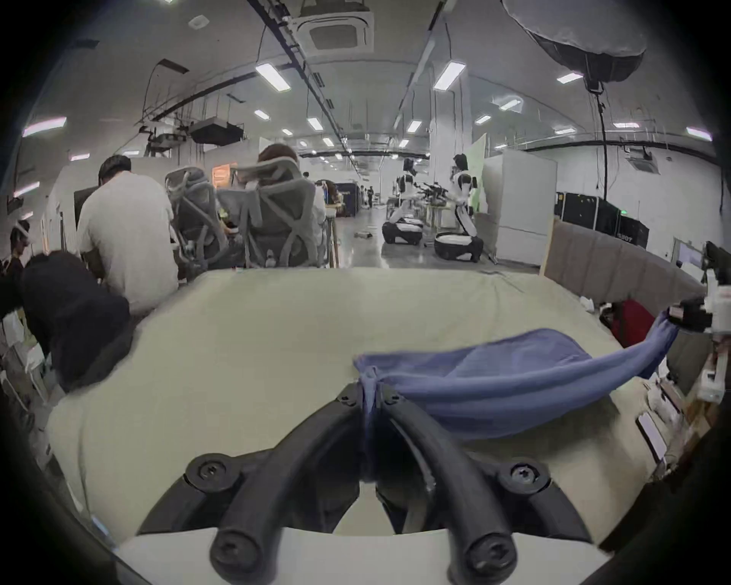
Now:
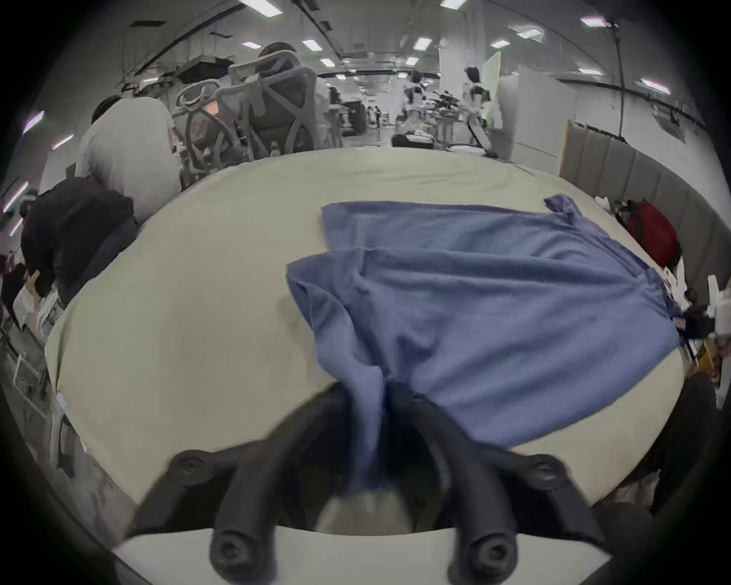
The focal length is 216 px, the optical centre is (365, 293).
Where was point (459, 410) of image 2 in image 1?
out of view
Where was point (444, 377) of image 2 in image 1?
out of view
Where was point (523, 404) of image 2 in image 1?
out of view
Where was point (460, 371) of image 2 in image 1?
out of view
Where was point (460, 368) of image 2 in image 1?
out of view
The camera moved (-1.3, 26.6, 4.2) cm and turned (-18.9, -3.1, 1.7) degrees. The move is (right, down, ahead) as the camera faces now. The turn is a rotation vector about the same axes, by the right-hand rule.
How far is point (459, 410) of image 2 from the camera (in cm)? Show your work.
Same point in image 1: out of view, so can't triangulate
Estimated depth ~ 12.6 cm
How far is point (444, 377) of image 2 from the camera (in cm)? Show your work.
Same point in image 1: out of view, so can't triangulate
Estimated depth ~ 14.0 cm
